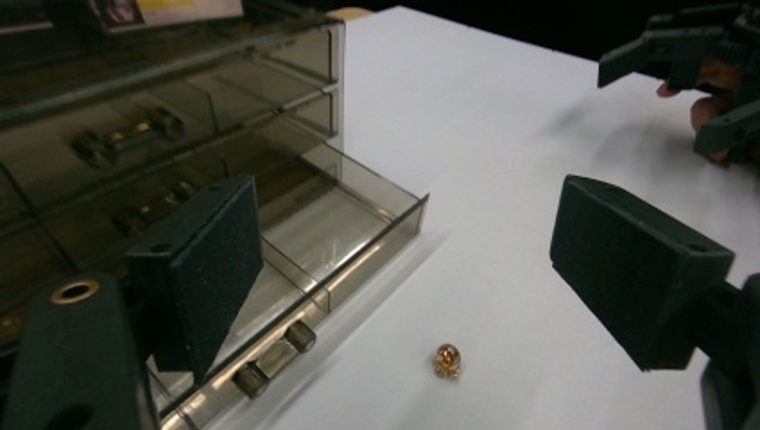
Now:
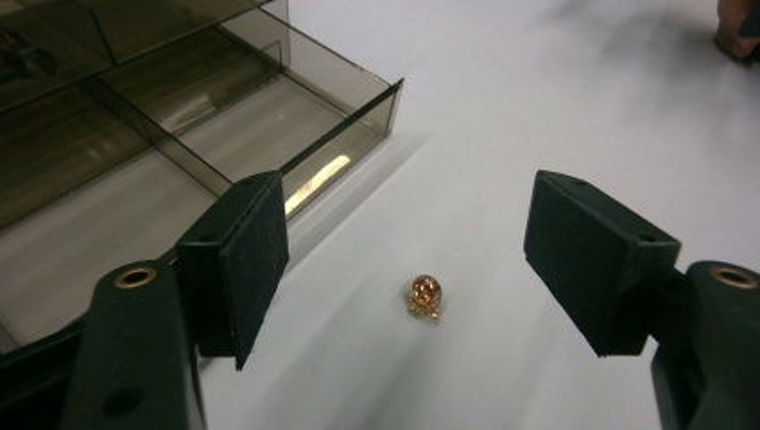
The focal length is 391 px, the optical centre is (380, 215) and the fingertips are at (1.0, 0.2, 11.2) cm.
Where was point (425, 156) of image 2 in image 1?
[447, 250]
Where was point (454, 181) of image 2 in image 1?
[470, 270]
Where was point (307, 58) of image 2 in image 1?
[355, 175]
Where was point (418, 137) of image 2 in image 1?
[441, 234]
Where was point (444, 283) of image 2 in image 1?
[463, 350]
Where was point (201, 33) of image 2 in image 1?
[289, 163]
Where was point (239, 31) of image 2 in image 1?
[310, 158]
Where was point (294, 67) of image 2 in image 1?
[345, 180]
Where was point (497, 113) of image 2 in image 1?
[505, 214]
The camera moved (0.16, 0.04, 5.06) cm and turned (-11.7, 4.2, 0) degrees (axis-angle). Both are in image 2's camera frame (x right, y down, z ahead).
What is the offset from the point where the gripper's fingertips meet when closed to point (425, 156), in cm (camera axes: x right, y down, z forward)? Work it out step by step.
In image 1: (447, 250)
Lens distortion: small
With the camera's turn undone = (447, 250) rotated by (11.7, -4.2, 0) degrees = (418, 170)
Shift in y = 170 - 156 = 14 px
Pixels from centre = 170 - 215 = -45 px
Depth = (focal length * move down - pixels from centre * move ahead) / shift = (391 * 0.04 - (-45) * 5.06) / 14 = (15.64 - (-227.7)) / 14 = 243.34 / 14 = 17.4 cm
Right of the camera = (x - centre x) * depth / focal length = (425 - 380) * 17.4 / 391 = 2.0 cm
Down from the camera = (y - centre y) * depth / focal length = (156 - 215) * 17.4 / 391 = -2.6 cm
From the fingertips = (right, down, depth) - fingertips = (2.0, -2.6, 17.4) - (1.0, 0.2, 11.2) = (1.0, -2.8, 6.2) cm
Between the fingers? no
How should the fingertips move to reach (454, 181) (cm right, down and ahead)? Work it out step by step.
In image 1: (470, 270)
Lens distortion: small
With the camera's turn undone = (470, 270) rotated by (11.7, -4.2, 0) degrees = (440, 190)
Shift in x = 440 - 454 = -14 px
Pixels from centre = 440 - 380 = 60 px
Depth = (focal length * move right - pixels from centre * move ahead) / shift = (391 * 0.16 - 60 * 5.06) / (-14) = (62.56 - 303.6) / (-14) = -241.04 / (-14) = 17.2 cm
Right of the camera = (x - centre x) * depth / focal length = (454 - 380) * 17.2 / 391 = 3.3 cm
Down from the camera = (y - centre y) * depth / focal length = (181 - 215) * 17.2 / 391 = -1.5 cm
From the fingertips = (right, down, depth) - fingertips = (3.3, -1.5, 17.2) - (1.0, 0.2, 11.2) = (2.3, -1.7, 6.0) cm
Between the fingers? no
